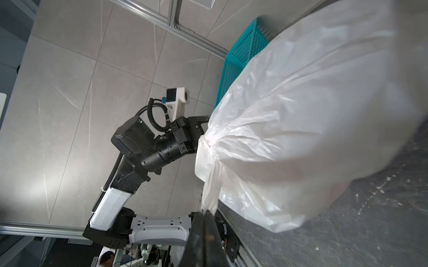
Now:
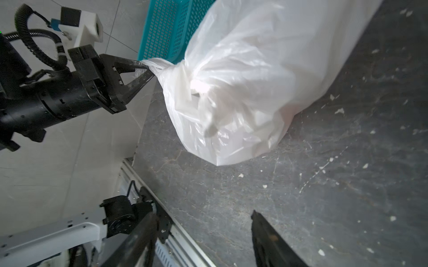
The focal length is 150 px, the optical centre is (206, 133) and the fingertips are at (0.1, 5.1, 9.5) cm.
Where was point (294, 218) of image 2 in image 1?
[356, 242]
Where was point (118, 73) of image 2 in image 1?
[199, 126]
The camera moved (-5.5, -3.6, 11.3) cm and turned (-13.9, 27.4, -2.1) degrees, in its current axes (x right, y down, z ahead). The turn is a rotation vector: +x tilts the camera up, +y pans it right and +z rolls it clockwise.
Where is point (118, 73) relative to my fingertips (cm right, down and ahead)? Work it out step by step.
In image 1: (199, 126)
Lens distortion: small
Without the rotation = (199, 126) rotated by (13.9, -27.4, 2.1) degrees = (118, 82)
Shift in y = 82 - 73 = 9 px, too small to triangulate
Depth by eye: about 24.1 cm
Right of the camera: about -14.0 cm
Down from the camera: about -9.0 cm
Offset = (right, down, depth) - fingertips = (-14.0, -9.0, 24.1) - (0.1, 5.1, 9.5) = (-14.1, -14.1, 14.6) cm
Between the fingers? no
